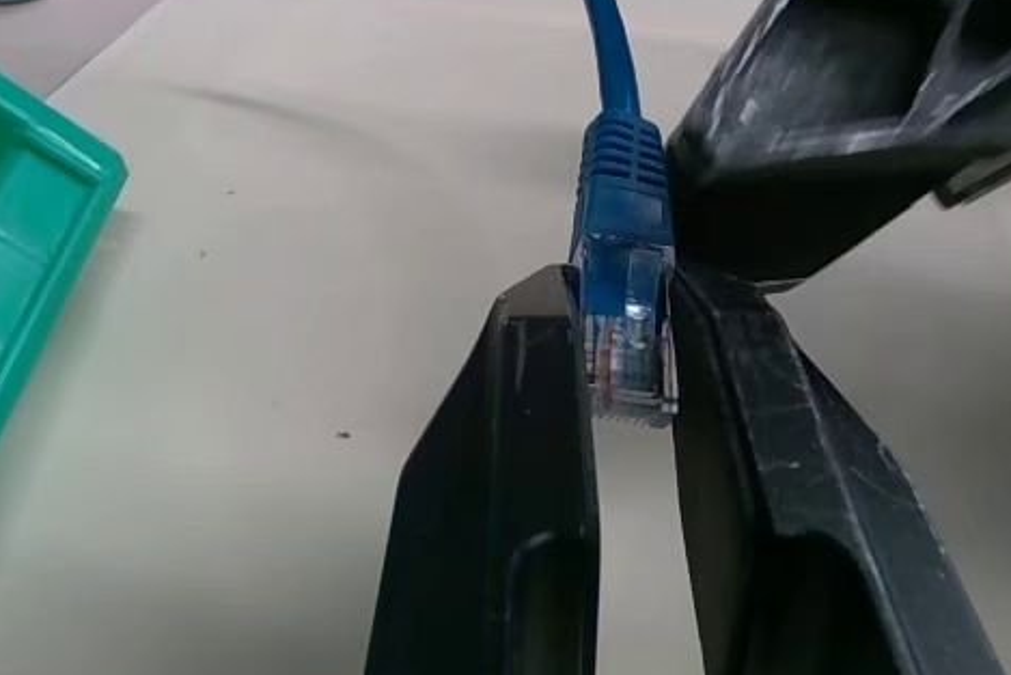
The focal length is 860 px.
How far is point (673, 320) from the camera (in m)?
0.088
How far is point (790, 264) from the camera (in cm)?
9.9
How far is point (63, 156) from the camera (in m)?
0.215
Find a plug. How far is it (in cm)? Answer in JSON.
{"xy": [621, 229], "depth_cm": 9.7}
